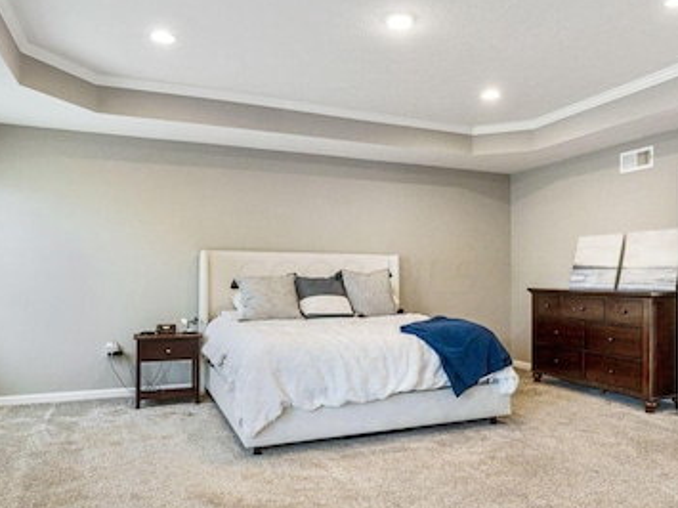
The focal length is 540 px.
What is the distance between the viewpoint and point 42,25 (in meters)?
3.48

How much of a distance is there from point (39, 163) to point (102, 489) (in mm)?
3114

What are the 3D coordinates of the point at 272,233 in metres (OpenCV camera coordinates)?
(-0.66, -0.19, 5.45)

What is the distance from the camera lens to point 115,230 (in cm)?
495

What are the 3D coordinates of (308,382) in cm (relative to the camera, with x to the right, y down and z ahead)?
(-19, 80, 329)

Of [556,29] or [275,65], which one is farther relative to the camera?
[275,65]

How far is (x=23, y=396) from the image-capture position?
4.60m

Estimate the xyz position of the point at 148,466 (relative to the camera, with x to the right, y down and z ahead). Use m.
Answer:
(-1.10, 1.23, 3.09)

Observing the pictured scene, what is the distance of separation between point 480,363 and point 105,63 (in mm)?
3478

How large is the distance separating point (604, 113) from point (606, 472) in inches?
124

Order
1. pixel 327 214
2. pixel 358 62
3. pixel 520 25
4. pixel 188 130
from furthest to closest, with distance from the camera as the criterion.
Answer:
pixel 327 214, pixel 188 130, pixel 358 62, pixel 520 25

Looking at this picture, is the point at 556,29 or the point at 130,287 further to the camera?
the point at 130,287

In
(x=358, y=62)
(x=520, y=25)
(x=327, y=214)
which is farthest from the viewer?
(x=327, y=214)

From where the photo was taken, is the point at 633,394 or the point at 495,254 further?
the point at 495,254

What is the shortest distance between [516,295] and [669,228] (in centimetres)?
199

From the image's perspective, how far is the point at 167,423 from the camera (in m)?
4.02

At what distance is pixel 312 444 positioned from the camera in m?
3.49

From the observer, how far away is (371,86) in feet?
14.7

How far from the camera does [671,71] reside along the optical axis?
13.2 feet

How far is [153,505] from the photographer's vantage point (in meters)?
2.56

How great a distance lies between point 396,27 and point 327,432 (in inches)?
102

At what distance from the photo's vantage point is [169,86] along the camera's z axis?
177 inches

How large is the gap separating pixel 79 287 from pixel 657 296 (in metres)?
4.87
